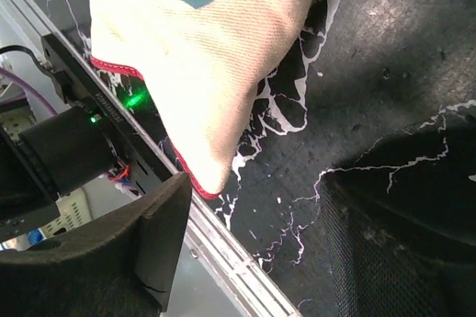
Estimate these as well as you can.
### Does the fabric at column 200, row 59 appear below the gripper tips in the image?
no

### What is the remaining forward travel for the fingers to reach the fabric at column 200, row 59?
0.027 m

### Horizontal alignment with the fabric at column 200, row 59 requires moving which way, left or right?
left

